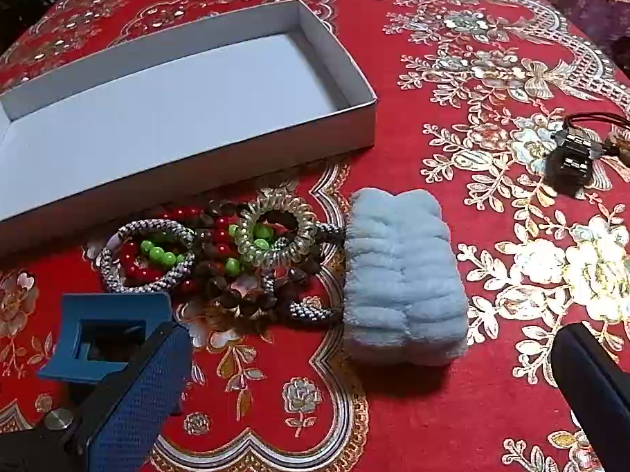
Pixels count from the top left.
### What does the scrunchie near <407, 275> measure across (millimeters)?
Probably around 47mm.

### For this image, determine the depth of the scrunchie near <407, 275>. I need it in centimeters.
About 16.9cm.

